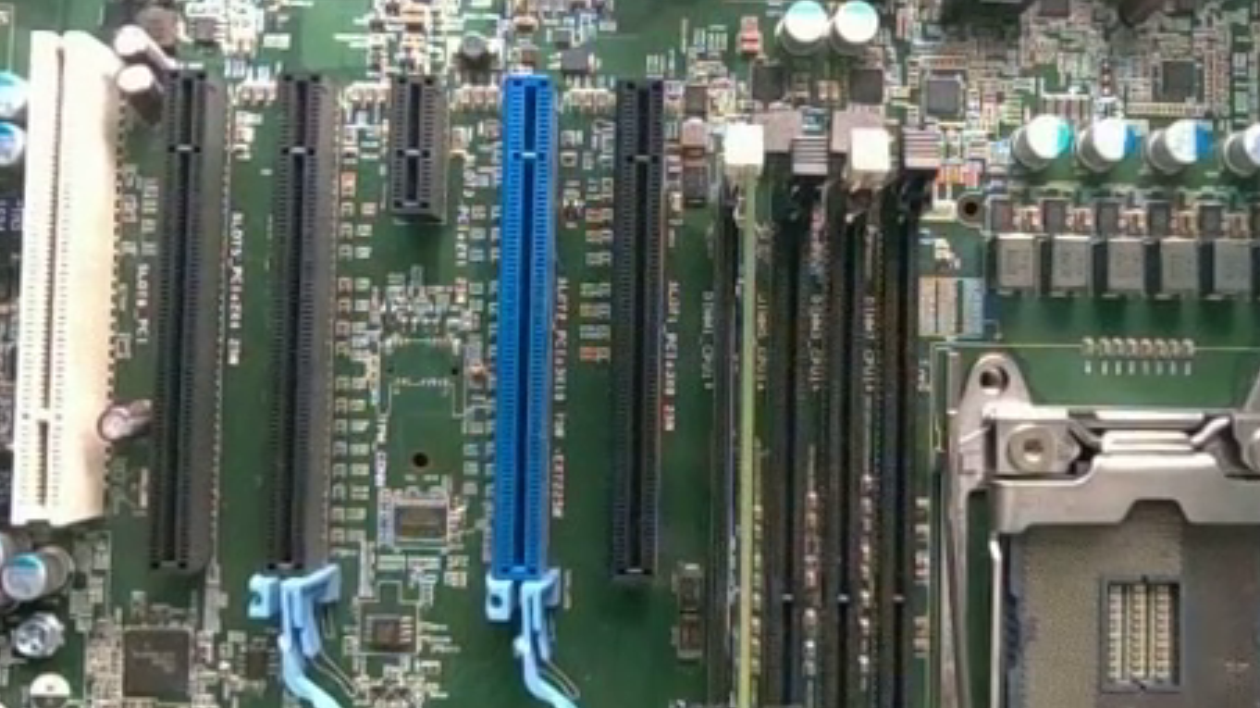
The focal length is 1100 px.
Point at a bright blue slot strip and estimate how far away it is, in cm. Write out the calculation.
Position in the image: (528, 348)
Opposite edges: (511, 73), (534, 695)
Size in the image = √((534 - 511)² + (695 - 73)²) = 622 px
Actual size ≈ 11.0 cm
Depth = focal length × actual size / size in the image = 1100 × 11.0 / 622 = 19.5 cm
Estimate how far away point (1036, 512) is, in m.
0.20
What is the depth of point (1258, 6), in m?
0.21
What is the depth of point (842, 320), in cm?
20.5
